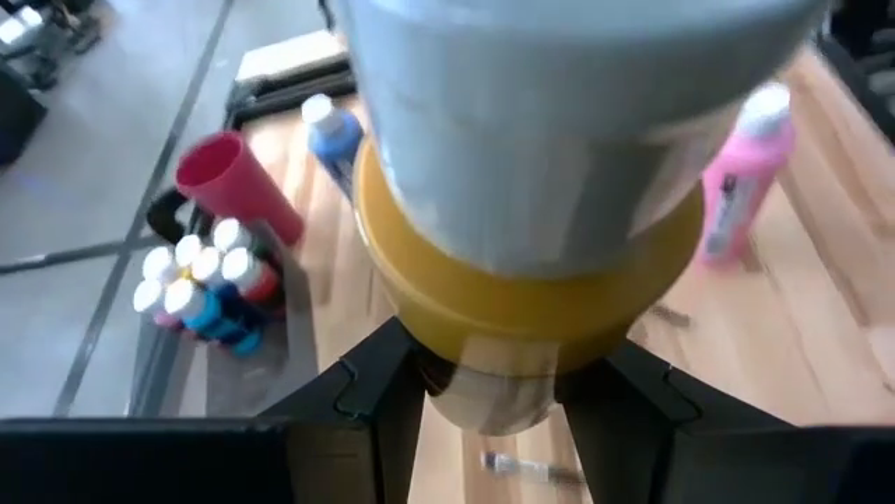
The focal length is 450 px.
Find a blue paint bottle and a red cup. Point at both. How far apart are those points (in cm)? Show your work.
Blue paint bottle: pixel (193, 305), depth ~ 40.0 cm
Red cup: pixel (238, 189), depth ~ 43.7 cm
Offset in the image plane ~ 11.1 cm
Depth offset = 43.7 - 40.0 = 3.7 cm
Distance = sqrt(offset in the image plane**2 + depth offset**2) = sqrt(11.1**2 + 3.7**2) = 11.7 cm
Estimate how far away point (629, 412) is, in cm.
6.9
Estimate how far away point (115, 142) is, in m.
2.50
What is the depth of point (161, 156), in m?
2.29
